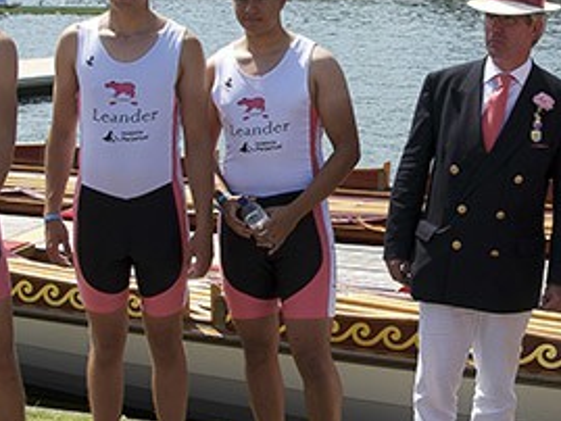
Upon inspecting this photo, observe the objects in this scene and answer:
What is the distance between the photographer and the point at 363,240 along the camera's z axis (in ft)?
34.8

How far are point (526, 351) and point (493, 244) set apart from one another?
2657 mm

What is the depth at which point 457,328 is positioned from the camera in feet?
17.9

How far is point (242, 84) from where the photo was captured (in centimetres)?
559

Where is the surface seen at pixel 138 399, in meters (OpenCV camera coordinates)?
(-0.97, 1.30, 10.06)

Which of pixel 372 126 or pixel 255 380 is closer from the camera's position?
pixel 255 380

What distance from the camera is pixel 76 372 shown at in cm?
979

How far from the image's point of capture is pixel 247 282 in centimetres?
559

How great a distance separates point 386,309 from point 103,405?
9.88 feet

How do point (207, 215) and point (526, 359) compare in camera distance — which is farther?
point (526, 359)

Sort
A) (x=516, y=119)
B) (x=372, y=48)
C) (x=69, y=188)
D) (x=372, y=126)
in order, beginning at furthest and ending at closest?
(x=372, y=48), (x=372, y=126), (x=69, y=188), (x=516, y=119)

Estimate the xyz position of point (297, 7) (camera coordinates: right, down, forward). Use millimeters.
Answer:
(657, -8147, 56899)

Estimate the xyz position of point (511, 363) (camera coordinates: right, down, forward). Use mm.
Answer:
(897, 597, 5484)

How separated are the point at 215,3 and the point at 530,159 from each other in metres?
54.1

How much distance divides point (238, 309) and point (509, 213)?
115cm

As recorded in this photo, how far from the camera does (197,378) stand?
916 centimetres

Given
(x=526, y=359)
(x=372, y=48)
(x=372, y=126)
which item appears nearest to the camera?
(x=526, y=359)

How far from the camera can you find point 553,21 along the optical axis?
50.2 metres

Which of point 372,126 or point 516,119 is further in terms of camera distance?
point 372,126

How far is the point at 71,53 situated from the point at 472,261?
1749 mm

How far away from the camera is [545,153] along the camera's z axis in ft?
17.3

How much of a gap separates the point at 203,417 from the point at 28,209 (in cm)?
331

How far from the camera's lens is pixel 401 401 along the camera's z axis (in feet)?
27.7
